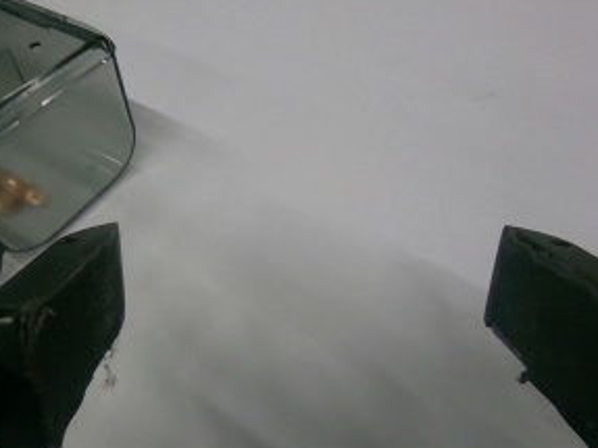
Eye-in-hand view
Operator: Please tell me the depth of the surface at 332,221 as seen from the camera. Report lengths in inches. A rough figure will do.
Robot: 6 in
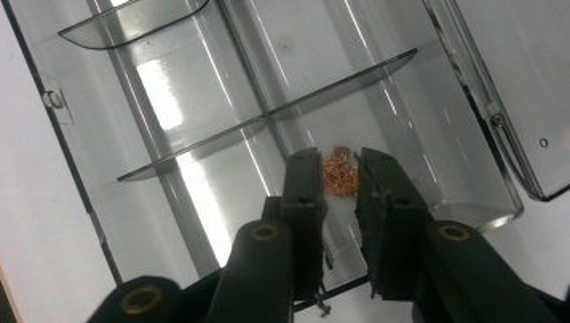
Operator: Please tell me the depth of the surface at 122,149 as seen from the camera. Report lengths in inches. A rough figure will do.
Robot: 6 in
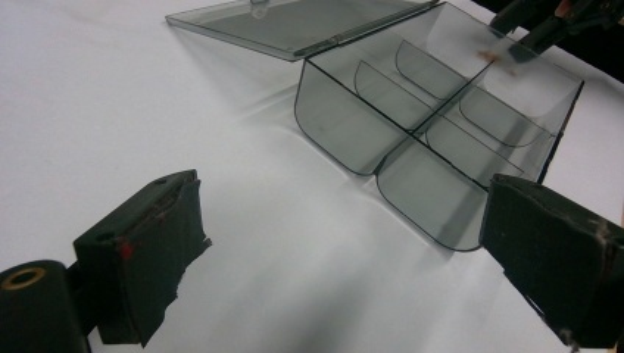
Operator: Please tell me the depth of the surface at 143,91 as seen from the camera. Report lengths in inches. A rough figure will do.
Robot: 7 in
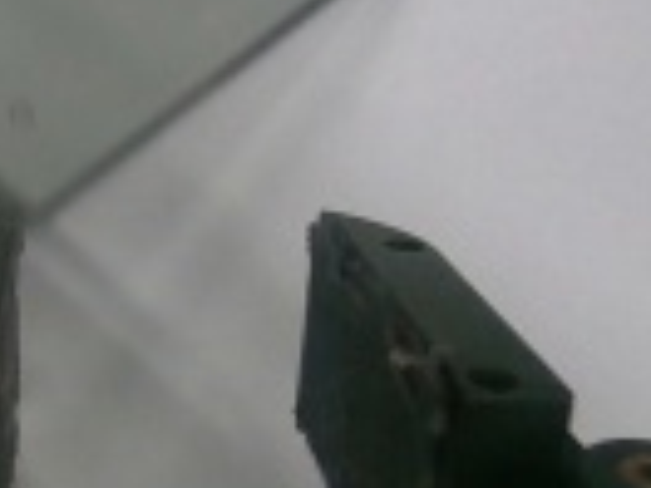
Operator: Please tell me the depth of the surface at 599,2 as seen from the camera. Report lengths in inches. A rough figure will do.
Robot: 9 in
